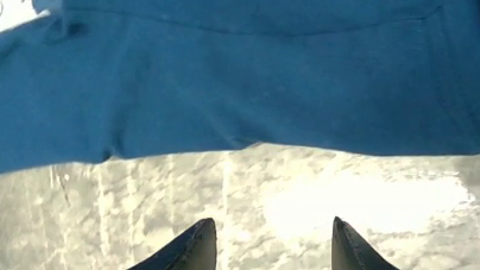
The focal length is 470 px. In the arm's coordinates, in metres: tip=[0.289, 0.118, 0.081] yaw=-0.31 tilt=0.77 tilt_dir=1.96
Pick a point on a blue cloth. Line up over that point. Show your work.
Blue cloth: at (380, 22)
Going straight down, the gripper lands at: (363, 173)
Gap right in the image ~ 0.007 m
Gap up in the image ~ 0.063 m
Image right, in the arm's axes = (cos(yaw), sin(yaw)) = (cos(-0.31), sin(-0.31)) = (0.952, -0.305)
Image up, in the arm's axes = (-sin(yaw), cos(yaw)) = (0.305, 0.952)
Move = gap right * image right + gap up * image up = 0.007 * (0.952, -0.305) + 0.063 * (0.305, 0.952) = (0.026, 0.058) m
Goal = tip + move = (0.289, 0.118) + (0.026, 0.058) = (0.315, 0.176) m
Distance to move = sqrt(0.026**2 + 0.058**2) = 0.064 m
Already lined up (within 0.02 m)? 0.064 >= 0.02, so no
